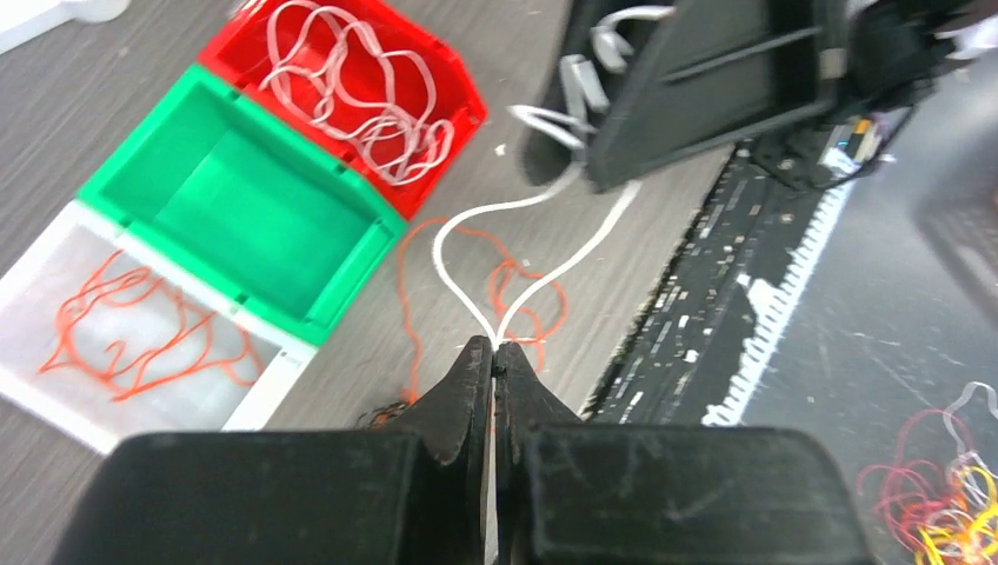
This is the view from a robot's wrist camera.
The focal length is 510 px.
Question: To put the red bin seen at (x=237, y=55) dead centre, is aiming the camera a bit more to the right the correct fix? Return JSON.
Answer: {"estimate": "no"}

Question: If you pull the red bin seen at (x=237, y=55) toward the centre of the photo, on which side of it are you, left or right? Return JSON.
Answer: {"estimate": "right"}

